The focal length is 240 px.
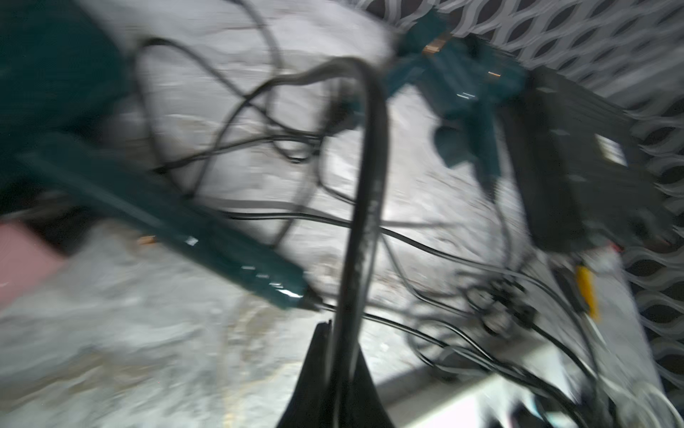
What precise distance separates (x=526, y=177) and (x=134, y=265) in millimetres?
483

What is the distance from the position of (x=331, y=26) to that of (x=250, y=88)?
5.82 inches

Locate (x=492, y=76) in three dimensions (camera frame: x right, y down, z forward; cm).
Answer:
(22.3, -16.8, 34.1)

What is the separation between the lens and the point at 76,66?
12.8 cm

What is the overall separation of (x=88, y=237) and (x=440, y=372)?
0.31m

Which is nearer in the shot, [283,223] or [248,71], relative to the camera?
[283,223]

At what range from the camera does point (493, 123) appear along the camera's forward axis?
1.098 ft

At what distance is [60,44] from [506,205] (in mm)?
474

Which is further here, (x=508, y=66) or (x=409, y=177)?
(x=508, y=66)

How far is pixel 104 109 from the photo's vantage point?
150mm

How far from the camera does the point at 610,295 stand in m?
0.44

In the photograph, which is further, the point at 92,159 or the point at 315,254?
the point at 315,254

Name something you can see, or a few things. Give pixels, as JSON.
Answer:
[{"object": "black cord", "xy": [369, 155]}]

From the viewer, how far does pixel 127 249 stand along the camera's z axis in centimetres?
16.1

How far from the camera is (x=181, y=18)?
0.22 meters

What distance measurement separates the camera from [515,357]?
0.26 m

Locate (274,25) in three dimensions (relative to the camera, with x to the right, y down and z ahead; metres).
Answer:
(-0.068, -0.180, 0.261)

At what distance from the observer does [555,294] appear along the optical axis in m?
0.36
